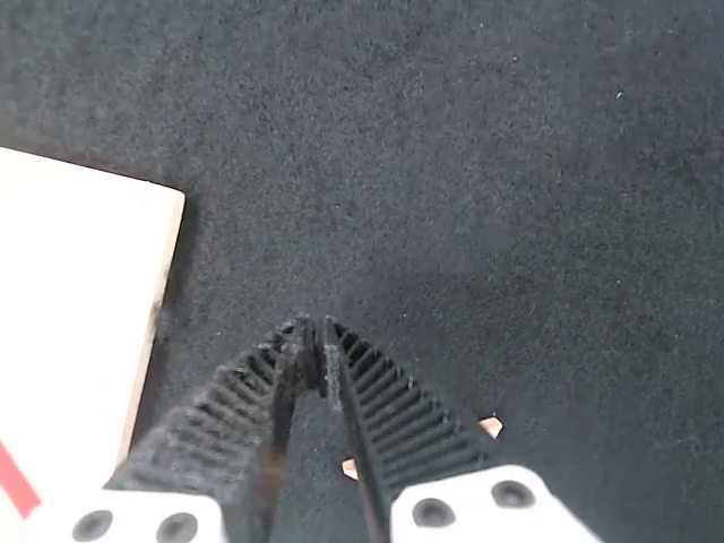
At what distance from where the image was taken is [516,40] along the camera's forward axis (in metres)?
0.159

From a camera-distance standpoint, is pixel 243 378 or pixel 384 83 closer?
pixel 243 378

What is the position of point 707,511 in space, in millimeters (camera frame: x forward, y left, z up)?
(160, -111, -78)

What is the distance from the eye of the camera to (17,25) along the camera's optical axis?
152 millimetres

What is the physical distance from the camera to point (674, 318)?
161 millimetres

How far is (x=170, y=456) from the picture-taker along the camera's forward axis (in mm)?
86

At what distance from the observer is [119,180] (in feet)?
0.495

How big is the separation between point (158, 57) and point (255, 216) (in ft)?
0.181

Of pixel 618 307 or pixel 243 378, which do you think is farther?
pixel 618 307

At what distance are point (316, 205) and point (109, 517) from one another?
0.100 metres

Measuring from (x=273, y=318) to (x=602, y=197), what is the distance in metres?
0.108

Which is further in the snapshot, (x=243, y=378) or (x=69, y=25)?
(x=69, y=25)

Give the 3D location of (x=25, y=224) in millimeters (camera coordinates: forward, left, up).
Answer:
(150, 96, 11)

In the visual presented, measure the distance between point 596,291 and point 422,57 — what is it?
9.0 cm

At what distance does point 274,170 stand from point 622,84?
11.1 cm

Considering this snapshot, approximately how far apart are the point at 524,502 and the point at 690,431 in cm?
11.4

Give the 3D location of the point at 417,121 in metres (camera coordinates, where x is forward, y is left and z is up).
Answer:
(0.157, -0.019, 0.043)

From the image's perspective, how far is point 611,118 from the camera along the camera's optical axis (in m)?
0.160

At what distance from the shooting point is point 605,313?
0.523 ft

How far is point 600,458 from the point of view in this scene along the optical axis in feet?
0.521

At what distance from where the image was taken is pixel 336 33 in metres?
0.156
